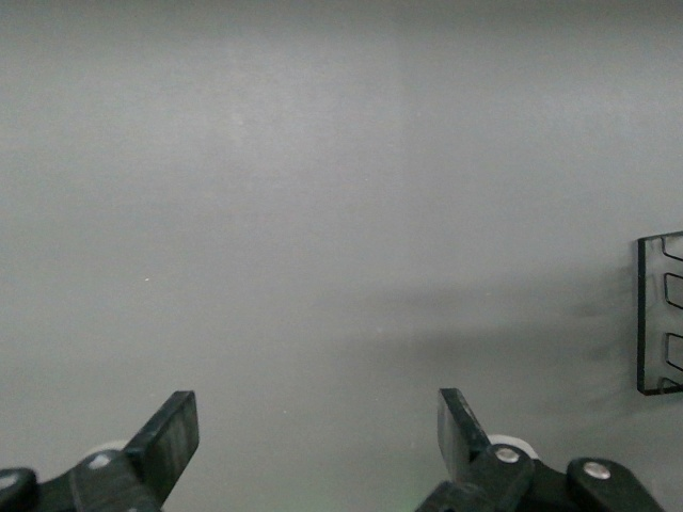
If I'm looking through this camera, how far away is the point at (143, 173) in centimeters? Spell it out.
Fifty-four centimetres

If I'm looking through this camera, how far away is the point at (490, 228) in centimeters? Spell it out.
Fifty-five centimetres

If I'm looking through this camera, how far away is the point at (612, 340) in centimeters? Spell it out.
Fifty-seven centimetres

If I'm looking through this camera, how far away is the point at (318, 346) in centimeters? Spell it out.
Fifty-eight centimetres

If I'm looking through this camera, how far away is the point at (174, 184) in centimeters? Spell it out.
Fifty-four centimetres

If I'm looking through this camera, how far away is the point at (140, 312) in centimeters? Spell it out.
Fifty-seven centimetres

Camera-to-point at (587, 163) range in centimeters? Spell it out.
Fifty-three centimetres

